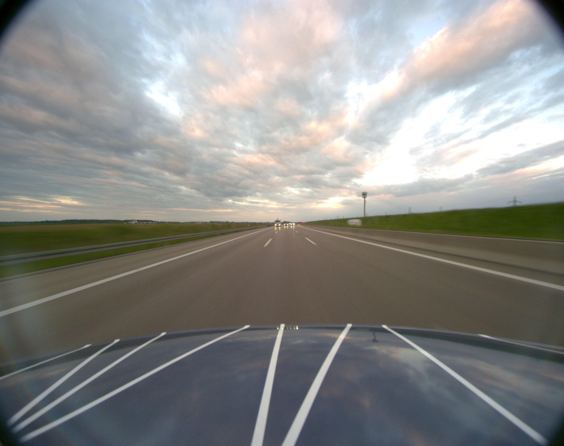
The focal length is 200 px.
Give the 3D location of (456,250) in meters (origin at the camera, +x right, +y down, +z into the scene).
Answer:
(7.09, 1.04, 8.09)

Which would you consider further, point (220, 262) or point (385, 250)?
point (385, 250)

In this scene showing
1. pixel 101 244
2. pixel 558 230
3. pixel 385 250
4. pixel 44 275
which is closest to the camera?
pixel 44 275

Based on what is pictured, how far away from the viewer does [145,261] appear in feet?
31.0

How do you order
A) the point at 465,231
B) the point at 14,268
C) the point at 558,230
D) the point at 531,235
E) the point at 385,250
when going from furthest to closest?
1. the point at 465,231
2. the point at 531,235
3. the point at 558,230
4. the point at 385,250
5. the point at 14,268

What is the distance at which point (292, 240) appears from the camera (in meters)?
18.8

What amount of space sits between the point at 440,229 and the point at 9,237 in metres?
49.3

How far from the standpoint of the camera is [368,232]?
16.8 meters

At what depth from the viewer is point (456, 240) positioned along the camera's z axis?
8104mm

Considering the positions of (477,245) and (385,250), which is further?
(385,250)

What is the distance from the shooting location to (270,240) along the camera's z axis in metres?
19.4

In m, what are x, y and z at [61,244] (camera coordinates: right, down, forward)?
(-11.73, 0.99, 10.49)

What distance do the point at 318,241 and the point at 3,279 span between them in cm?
1637

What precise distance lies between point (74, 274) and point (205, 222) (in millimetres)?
24937

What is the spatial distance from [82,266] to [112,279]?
356 centimetres

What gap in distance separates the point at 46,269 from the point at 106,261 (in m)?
1.95

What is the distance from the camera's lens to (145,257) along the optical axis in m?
10.9

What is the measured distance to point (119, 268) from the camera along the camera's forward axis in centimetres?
812

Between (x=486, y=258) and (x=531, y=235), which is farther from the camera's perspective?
(x=531, y=235)

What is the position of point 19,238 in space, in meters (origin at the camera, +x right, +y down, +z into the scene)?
(-12.24, 0.62, 9.20)

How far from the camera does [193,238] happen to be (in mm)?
20377

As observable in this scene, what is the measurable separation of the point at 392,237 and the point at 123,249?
624 inches

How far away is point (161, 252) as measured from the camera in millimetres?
12716
